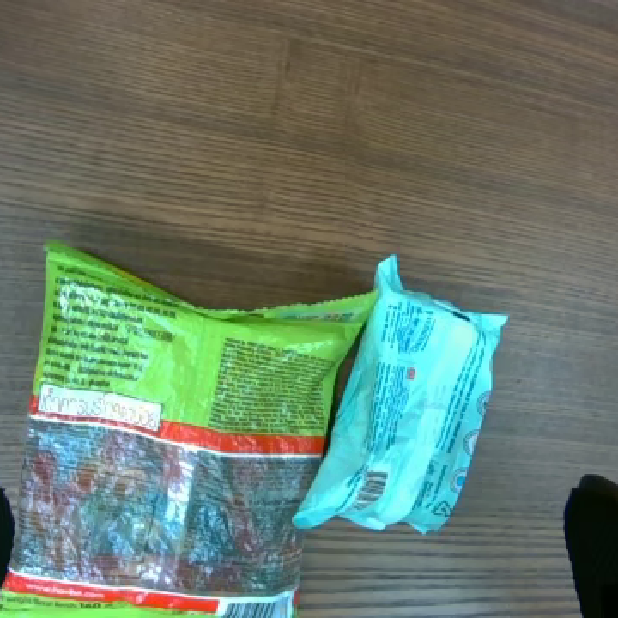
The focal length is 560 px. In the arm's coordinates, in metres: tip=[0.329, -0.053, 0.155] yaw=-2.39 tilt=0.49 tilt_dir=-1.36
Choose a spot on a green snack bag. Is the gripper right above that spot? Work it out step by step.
Green snack bag: pixel (181, 395)
Going straight down, the gripper lands at: (199, 380)
Error right in the image: about -0.008 m
Error up in the image: about -0.007 m
Image right, in the arm's axes = (cos(yaw), sin(yaw)) = (cos(-2.39), sin(-2.39)) = (-0.731, -0.683)
Image up, in the arm's axes = (-sin(yaw), cos(yaw)) = (0.683, -0.731)
Move = error right * image right + error up * image up = -0.008 * (-0.731, -0.683) + (-0.007) * (0.683, -0.731) = (0.001, 0.011) m
Target = tip + move = (0.329, -0.053) + (0.001, 0.011) = (0.330, -0.042) m
Distance to move = sqrt(0.001^2 + 0.011^2) = 0.011 m
Lined up (within 0.02 m)? 0.011 < 0.02, so yes
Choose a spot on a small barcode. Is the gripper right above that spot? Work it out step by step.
Small barcode: pixel (371, 488)
Going straight down, the gripper lands at: (199, 380)
Error right in the image: about 0.075 m
Error up in the image: about -0.050 m
Image right, in the arm's axes = (cos(yaw), sin(yaw)) = (cos(-2.39), sin(-2.39)) = (-0.731, -0.683)
Image up, in the arm's axes = (-sin(yaw), cos(yaw)) = (0.683, -0.731)
Move = error right * image right + error up * image up = 0.075 * (-0.731, -0.683) + (-0.050) * (0.683, -0.731) = (-0.089, -0.015) m
Target = tip + move = (0.329, -0.053) + (-0.089, -0.015) = (0.240, -0.068) m
Distance to move = sqrt((-0.089)^2 + (-0.015)^2) = 0.090 m
Lined up (within 0.02 m)? 0.090 >= 0.02, so no
